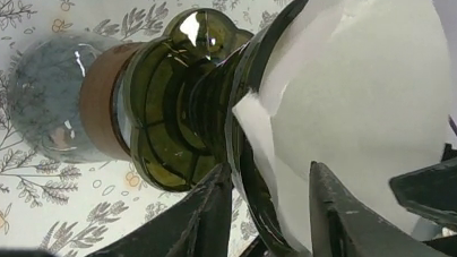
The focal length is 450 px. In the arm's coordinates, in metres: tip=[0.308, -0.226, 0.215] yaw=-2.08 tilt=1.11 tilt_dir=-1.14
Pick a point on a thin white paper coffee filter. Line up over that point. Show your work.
Thin white paper coffee filter: at (359, 92)
Where the gripper would land: (268, 174)
Gap right in the image: about 0.034 m
Gap up in the image: about 0.027 m
Image right, in the arm's axes = (cos(yaw), sin(yaw)) = (cos(-2.08), sin(-2.08)) = (-0.487, -0.873)
Image up, in the arm's axes = (-sin(yaw), cos(yaw)) = (0.873, -0.487)
Move = gap right * image right + gap up * image up = 0.034 * (-0.487, -0.873) + 0.027 * (0.873, -0.487) = (0.007, -0.043) m
New position = tip + move = (0.308, -0.226) + (0.007, -0.043) = (0.315, -0.269) m
Length of the move = sqrt(0.007^2 + (-0.043)^2) = 0.044 m
Lined up already (within 0.02 m)? 0.044 >= 0.02, so no
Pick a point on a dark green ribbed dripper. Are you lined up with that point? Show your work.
Dark green ribbed dripper: at (173, 114)
Where the gripper would land: (268, 174)
Gap right in the image: about 0.016 m (measured in the arm's xy plane; from this camera angle, the point appears left of the landing spot)
Gap up in the image: about 0.017 m
Image right, in the arm's axes = (cos(yaw), sin(yaw)) = (cos(-2.08), sin(-2.08)) = (-0.487, -0.873)
Image up, in the arm's axes = (-sin(yaw), cos(yaw)) = (0.873, -0.487)
Move = gap right * image right + gap up * image up = 0.016 * (-0.487, -0.873) + 0.017 * (0.873, -0.487) = (0.007, -0.022) m
New position = tip + move = (0.308, -0.226) + (0.007, -0.022) = (0.315, -0.248) m
Length of the move = sqrt(0.007^2 + (-0.022)^2) = 0.023 m
Lined up (within 0.02 m)? 0.023 >= 0.02, so no
